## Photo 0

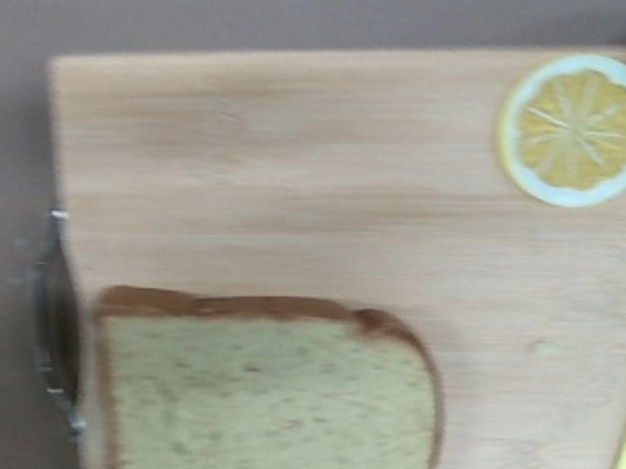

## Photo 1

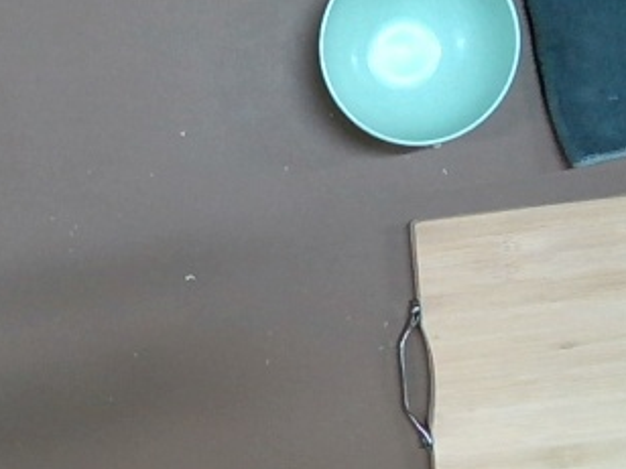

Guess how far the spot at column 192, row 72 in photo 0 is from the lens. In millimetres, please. 310 mm
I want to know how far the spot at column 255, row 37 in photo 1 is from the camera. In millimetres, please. 574 mm
